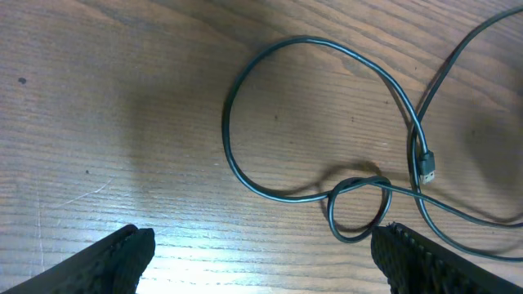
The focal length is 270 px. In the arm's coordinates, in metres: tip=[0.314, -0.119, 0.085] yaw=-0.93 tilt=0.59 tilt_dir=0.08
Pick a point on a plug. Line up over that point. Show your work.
Plug: at (426, 160)
Going straight down, the gripper lands at: (216, 200)
Offset right in the picture: about 0.177 m
Offset up in the picture: about 0.028 m
Picture right, in the arm's axes = (cos(yaw), sin(yaw)) = (cos(-0.93), sin(-0.93)) = (0.598, -0.802)
Picture up, in the arm's axes = (-sin(yaw), cos(yaw)) = (0.802, 0.598)
Move = offset right * picture right + offset up * picture up = 0.177 * (0.598, -0.802) + 0.028 * (0.802, 0.598) = (0.128, -0.125) m
New position = tip + move = (0.314, -0.119) + (0.128, -0.125) = (0.442, -0.244) m
Distance to move = sqrt(0.128^2 + (-0.125)^2) = 0.179 m
Lined up already (within 0.02 m)? 0.179 >= 0.02, so no
